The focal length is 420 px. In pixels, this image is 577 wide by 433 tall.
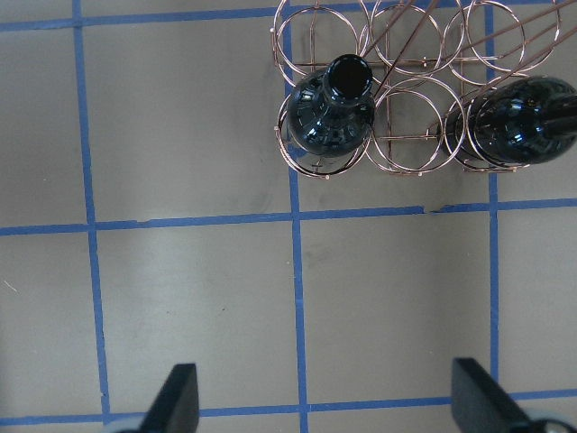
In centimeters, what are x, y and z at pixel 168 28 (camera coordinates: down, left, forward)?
(-21.4, 14.5, 48.1)

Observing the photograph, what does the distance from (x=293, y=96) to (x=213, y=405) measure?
1.285 feet

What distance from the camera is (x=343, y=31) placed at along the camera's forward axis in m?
0.483

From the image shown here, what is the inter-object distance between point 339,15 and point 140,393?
50.4cm

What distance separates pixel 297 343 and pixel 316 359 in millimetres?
32

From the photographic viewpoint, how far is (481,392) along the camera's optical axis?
12.2 centimetres

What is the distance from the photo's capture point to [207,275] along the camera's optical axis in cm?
50.4

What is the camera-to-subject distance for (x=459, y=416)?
0.457 ft

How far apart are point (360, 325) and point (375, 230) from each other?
0.387ft

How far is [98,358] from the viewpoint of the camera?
0.511 meters

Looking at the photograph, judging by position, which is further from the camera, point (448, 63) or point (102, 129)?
point (102, 129)

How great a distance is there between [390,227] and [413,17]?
0.246 meters

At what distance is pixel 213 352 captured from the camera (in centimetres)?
51.1

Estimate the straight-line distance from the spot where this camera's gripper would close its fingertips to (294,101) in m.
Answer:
0.228

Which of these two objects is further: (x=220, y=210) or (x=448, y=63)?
(x=220, y=210)

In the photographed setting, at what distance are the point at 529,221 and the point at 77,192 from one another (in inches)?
21.37

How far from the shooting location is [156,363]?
20.15 inches

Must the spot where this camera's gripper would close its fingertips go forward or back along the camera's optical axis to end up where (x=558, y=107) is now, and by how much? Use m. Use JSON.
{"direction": "forward", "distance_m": 0.142}

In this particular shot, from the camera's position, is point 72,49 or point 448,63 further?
point 72,49

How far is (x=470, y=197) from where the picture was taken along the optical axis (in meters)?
0.500

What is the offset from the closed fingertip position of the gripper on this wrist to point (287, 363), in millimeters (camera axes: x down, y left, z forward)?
(125, 19, 354)

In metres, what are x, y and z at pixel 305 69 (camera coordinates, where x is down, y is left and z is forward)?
(-0.169, -0.013, 0.485)

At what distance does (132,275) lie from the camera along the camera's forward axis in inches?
19.80

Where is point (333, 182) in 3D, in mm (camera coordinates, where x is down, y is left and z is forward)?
(-37, -47, 497)

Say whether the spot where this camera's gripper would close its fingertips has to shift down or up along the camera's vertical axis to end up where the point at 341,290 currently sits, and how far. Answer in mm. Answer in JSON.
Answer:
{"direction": "down", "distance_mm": 34}
